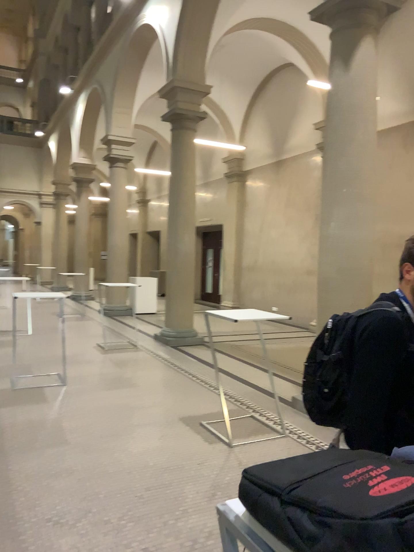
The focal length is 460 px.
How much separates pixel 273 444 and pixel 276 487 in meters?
3.30

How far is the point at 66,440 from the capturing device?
154 inches

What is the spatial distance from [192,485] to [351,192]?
120 inches

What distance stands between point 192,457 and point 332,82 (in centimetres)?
378

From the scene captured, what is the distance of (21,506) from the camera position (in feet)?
9.47

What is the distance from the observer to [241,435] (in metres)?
4.11

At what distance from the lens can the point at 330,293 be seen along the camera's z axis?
4625 mm

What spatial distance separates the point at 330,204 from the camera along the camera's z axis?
4594 millimetres

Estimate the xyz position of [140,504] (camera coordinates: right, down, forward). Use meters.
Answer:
(-0.42, 1.51, 2.95)

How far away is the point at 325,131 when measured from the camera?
4633 millimetres

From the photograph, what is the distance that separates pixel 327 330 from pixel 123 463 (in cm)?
240

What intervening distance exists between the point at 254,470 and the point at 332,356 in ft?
2.94

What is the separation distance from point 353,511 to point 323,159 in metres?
4.34

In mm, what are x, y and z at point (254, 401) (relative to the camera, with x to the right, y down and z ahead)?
(498, 1352, 4742)

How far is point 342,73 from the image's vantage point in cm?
457

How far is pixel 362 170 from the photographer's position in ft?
15.0

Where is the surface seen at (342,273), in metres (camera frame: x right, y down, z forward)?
(1.36, 0.04, 4.59)

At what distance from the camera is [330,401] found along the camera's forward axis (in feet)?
5.65
